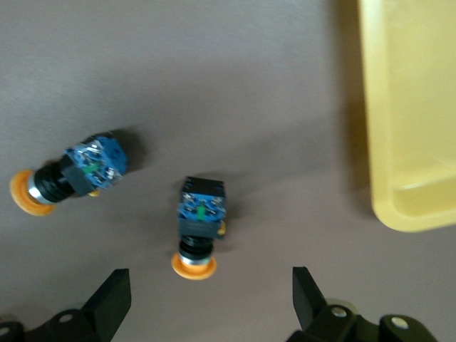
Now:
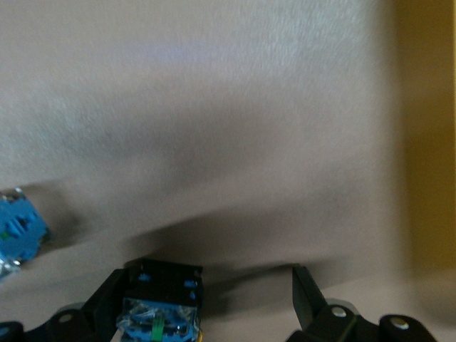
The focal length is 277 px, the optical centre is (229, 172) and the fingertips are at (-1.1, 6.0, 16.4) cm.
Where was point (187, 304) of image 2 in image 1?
[218, 196]
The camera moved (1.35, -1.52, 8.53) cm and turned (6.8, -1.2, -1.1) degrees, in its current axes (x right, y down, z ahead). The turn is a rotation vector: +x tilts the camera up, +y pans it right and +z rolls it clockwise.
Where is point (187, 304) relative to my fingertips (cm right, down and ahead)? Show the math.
In image 1: (218, 196)
Lens distortion: small
Without the rotation = (218, 196) rotated by (-6.8, 1.2, 1.1) degrees = (223, 229)
Parallax in y = 229 - 304 = -75 px
Pixels from centre = 229 - 172 = 57 px
Depth = (focal length * move down - pixels from centre * move ahead) / parallax = (277 * (-1.52) - 57 * 8.53) / (-75) = (-421.04 - 486.21) / (-75) = -907.25 / (-75) = 12.1 cm
Right of the camera = (x - centre x) * depth / focal length = (187 - 229) * 12.1 / 277 = -1.8 cm
Down from the camera = (y - centre y) * depth / focal length = (304 - 172) * 12.1 / 277 = 5.8 cm
Offset = (right, down, depth) - fingertips = (-1.8, 5.8, 12.1) - (-1.1, 6.0, 16.4) = (-0.7, -0.2, -4.3) cm
Is that point where the fingertips would close? maybe
